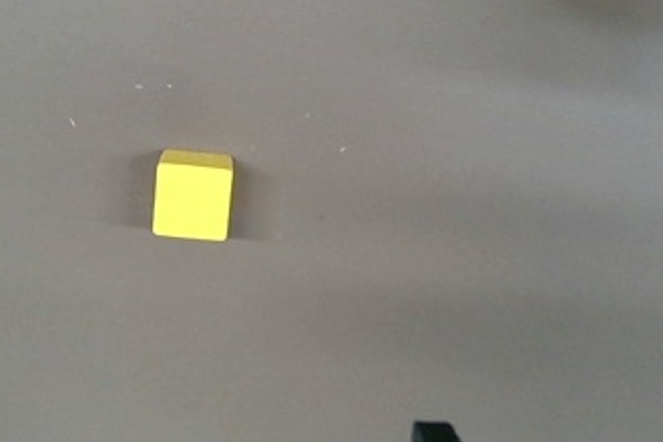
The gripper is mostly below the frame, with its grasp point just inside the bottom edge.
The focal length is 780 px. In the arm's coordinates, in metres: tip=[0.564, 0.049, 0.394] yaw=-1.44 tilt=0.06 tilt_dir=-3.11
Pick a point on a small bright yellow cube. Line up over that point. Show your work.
Small bright yellow cube: at (193, 179)
Where the gripper would land: (224, 141)
Offset right in the image ≈ -0.019 m
Offset up in the image ≈ -0.018 m
Image right, in the arm's axes = (cos(yaw), sin(yaw)) = (cos(-1.44), sin(-1.44)) = (0.130, -0.991)
Image up, in the arm's axes = (-sin(yaw), cos(yaw)) = (0.991, 0.130)
Move = offset right × image right + offset up × image up = -0.019 × (0.130, -0.991) + (-0.018) × (0.991, 0.130) = (-0.020, 0.016) m
Target = tip + move = (0.564, 0.049) + (-0.020, 0.016) = (0.544, 0.065) m
Length of the move = √((-0.020)² + 0.016²) = 0.026 m
Lined up already (within 0.02 m)? 0.026 ≥ 0.02, so no
